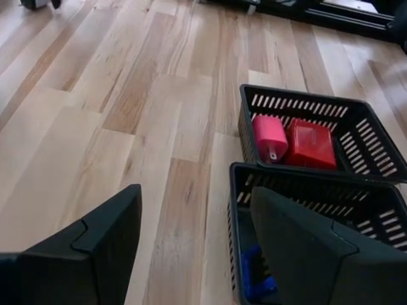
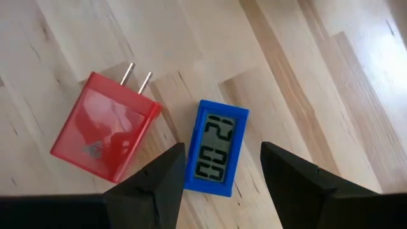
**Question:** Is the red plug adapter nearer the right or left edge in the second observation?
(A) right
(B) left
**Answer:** B

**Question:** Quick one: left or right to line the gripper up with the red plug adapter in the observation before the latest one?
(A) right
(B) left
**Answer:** A

